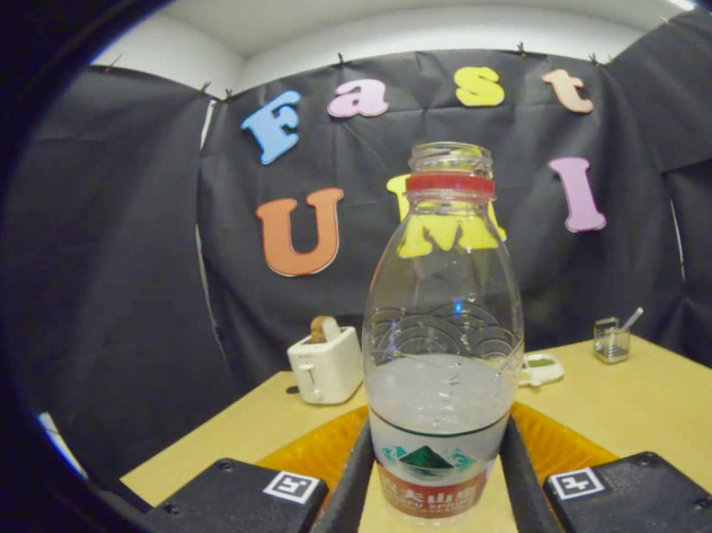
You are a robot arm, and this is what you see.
What's the depth of the surface at x=314, y=76 in this frame?
Answer: Maybe 1049 mm.
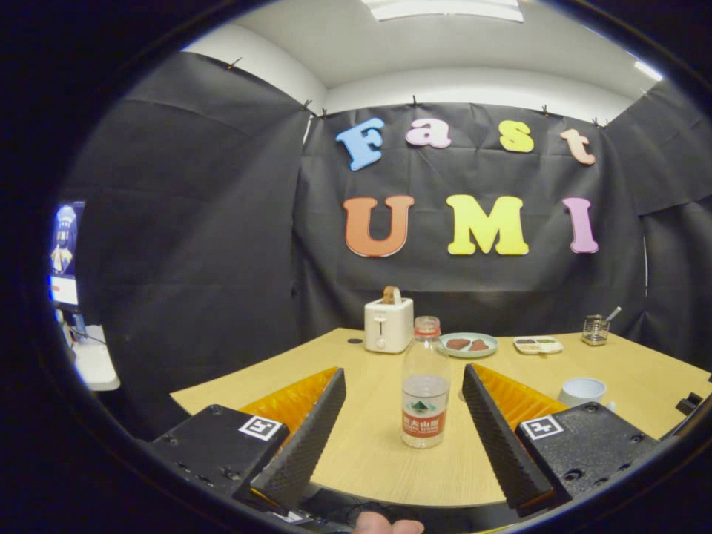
What's the depth of the green plate at pixel x=468, y=344 in this frame?
Answer: Maybe 681 mm.
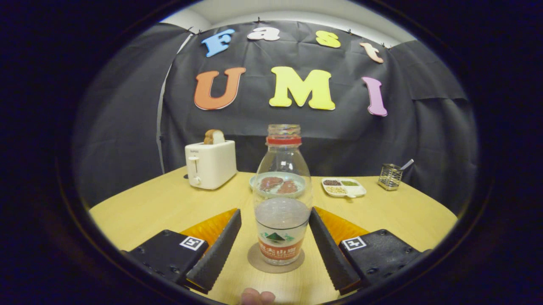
What's the depth of the bread slice at pixel x=214, y=136 in this frame?
Answer: Maybe 480 mm.
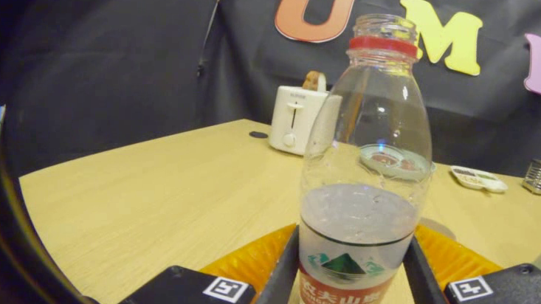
What's the depth of the bottle at pixel x=363, y=184 in this frame?
Answer: Maybe 90 mm.
